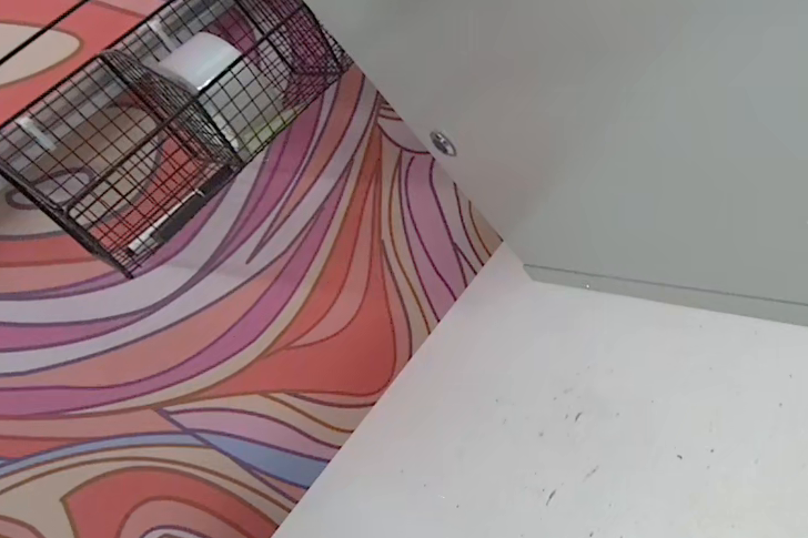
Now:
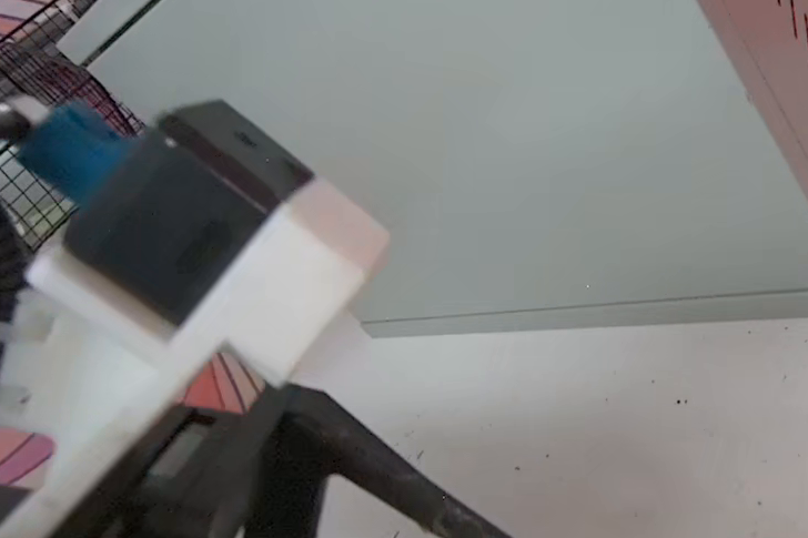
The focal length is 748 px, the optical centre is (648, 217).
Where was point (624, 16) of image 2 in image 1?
out of view
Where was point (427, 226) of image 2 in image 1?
[610, 193]
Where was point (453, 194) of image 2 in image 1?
[643, 168]
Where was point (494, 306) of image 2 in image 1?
[664, 278]
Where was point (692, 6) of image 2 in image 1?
out of view
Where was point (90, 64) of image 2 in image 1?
out of view
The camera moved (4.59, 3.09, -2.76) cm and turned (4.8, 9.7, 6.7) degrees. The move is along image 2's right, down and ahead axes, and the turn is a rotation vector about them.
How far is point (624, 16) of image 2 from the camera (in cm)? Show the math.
Same point in image 1: out of view, so can't triangulate
Depth ≈ 34.1 cm
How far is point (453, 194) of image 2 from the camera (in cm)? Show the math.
Same point in image 1: (643, 168)
Lens distortion: small
With the camera's turn undone = (643, 168) rotated by (-4.8, -9.7, -6.7) degrees = (513, 239)
Shift in x = 513 − 453 = 60 px
Pixels from centre = 513 − 648 = -135 px
Depth = (focal length × move right − pixels from centre × move ahead) ÷ shift = (748 × 4.59 − (-135) × (-2.76)) ÷ 60 = (3433.32 − 372.6) ÷ 60 = 3060.72 ÷ 60 = 51.0 cm
